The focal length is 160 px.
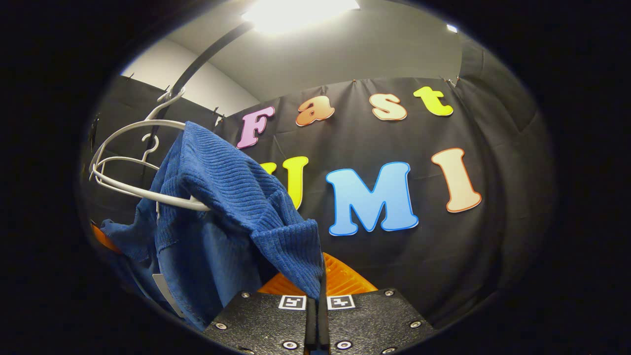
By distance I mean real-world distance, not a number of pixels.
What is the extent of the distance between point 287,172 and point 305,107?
0.450 metres

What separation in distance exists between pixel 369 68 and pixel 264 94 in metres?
1.781

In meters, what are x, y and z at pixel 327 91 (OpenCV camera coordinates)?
(0.056, -0.607, 0.797)

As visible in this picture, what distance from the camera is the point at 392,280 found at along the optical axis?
15.13 inches

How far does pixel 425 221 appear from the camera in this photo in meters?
0.431

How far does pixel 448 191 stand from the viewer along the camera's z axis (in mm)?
427

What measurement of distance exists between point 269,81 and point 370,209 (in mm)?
2515

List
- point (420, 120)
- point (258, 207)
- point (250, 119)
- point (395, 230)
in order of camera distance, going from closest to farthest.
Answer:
point (258, 207) < point (395, 230) < point (420, 120) < point (250, 119)

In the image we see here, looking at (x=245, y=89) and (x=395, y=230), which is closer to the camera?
(x=395, y=230)

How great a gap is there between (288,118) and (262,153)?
0.885 ft

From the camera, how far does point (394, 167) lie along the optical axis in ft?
1.774

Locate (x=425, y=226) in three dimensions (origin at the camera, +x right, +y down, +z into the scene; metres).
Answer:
(0.365, 0.174, 0.424)

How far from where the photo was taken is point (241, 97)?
1.956 meters

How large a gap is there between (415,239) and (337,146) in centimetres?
51.6

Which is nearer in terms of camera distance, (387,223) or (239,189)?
(239,189)

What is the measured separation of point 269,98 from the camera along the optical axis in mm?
2367

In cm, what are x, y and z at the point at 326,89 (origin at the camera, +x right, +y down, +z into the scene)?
(5.4, -63.3, 80.7)

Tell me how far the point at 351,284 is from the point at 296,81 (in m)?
2.669

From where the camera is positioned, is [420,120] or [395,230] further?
[420,120]

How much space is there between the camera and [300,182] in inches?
25.71

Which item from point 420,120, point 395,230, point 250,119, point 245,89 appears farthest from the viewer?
point 245,89

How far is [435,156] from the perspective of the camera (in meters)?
0.491

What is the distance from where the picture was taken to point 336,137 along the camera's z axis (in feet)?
2.212
